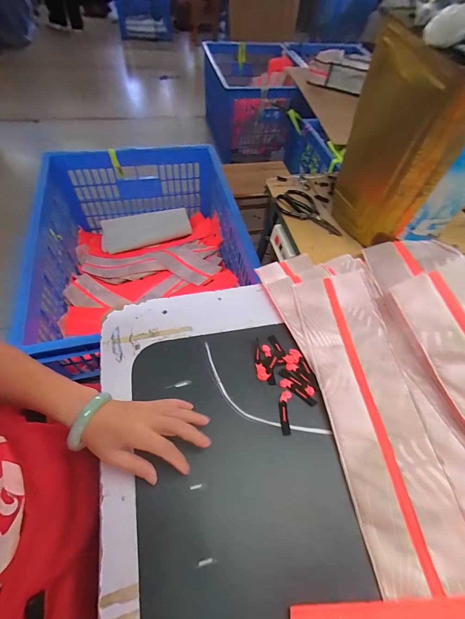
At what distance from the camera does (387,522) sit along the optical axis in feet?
1.226

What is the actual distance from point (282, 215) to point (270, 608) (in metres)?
0.662

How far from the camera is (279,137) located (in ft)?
5.700

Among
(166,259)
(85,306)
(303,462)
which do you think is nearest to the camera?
(303,462)

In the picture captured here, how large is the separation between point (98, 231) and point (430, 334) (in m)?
1.258

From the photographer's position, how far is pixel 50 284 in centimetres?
87.4

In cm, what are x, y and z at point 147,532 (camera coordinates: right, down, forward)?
(-10.3, 27.1, 35.7)

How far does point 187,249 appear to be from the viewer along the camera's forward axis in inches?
47.32

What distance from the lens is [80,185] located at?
1122mm

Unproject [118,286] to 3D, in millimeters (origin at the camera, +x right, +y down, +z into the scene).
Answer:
(-435, -88, 1128)

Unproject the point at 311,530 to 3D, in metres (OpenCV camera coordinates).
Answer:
(0.099, 0.279, 0.370)

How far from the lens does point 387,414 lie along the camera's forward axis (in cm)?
43.6

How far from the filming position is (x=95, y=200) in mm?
1180

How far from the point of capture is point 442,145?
452mm

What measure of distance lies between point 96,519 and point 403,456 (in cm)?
41.3

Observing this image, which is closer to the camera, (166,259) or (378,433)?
(378,433)

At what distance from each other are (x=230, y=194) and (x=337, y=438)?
0.860m

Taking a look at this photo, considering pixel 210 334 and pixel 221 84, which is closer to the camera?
pixel 210 334

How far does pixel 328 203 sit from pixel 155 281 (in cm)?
70.1

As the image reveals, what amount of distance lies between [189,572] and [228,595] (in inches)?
1.96

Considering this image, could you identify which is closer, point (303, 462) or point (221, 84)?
point (303, 462)

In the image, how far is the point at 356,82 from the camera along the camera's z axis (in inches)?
64.03

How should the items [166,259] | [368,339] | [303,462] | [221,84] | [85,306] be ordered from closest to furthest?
[303,462] < [368,339] < [85,306] < [166,259] < [221,84]
